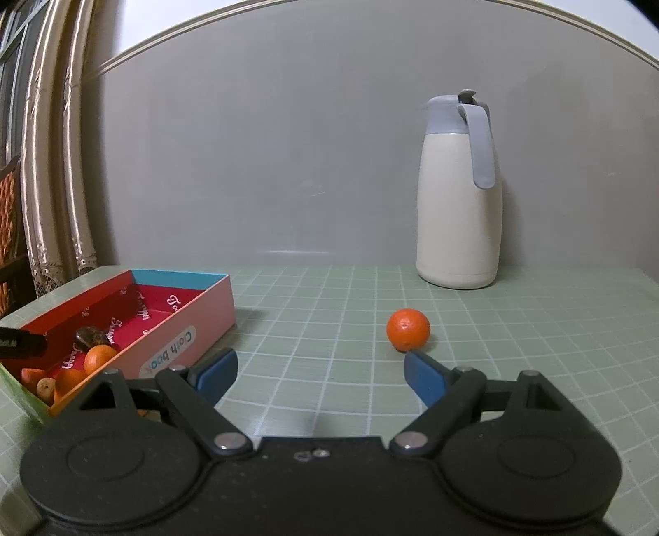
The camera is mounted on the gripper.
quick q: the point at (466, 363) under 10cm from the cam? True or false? false
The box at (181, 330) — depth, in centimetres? approx. 24.9cm
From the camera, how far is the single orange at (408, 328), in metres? approx. 0.265m
